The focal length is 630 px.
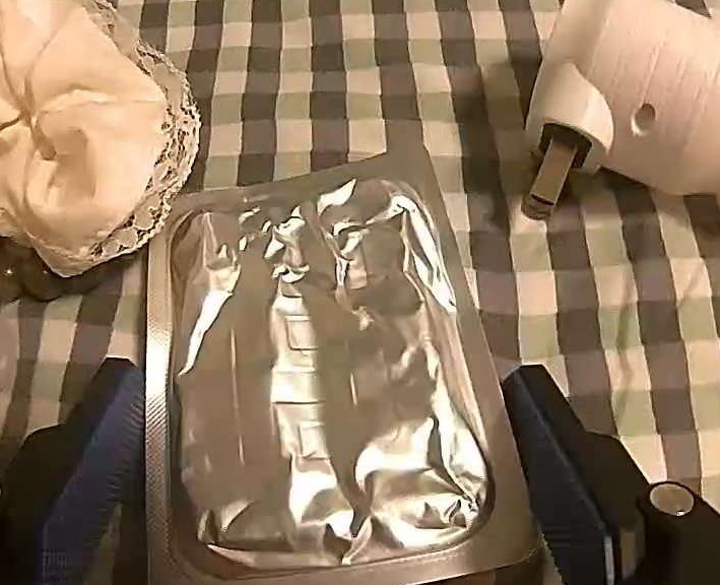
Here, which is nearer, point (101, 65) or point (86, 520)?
point (86, 520)

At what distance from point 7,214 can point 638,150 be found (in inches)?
5.35

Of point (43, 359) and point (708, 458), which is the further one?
point (43, 359)

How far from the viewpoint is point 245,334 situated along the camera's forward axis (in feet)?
0.38

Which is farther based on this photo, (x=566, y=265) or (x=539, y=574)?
(x=566, y=265)

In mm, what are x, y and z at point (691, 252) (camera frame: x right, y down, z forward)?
(75, -7, 128)

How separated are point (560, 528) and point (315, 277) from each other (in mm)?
64

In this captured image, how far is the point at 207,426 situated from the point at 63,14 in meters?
0.09

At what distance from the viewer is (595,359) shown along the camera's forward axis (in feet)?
0.40

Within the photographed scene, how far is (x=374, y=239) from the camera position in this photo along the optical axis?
122mm

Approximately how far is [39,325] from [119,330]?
23 mm

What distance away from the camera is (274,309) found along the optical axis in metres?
0.12

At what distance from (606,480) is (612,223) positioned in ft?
0.23

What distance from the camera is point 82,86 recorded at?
114 millimetres

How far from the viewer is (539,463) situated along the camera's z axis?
0.315 ft

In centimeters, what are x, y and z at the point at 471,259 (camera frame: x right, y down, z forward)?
(2.4, -0.7, 13.2)

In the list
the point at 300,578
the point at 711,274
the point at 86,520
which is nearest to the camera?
the point at 86,520

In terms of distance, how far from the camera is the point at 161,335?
120 millimetres

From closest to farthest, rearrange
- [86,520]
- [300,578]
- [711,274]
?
[86,520] < [300,578] < [711,274]

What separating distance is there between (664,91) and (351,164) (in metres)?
0.07

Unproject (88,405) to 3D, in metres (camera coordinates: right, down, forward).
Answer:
(-0.043, 0.019, 0.093)

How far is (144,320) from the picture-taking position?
13.4cm

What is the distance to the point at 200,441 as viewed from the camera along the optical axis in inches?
4.28
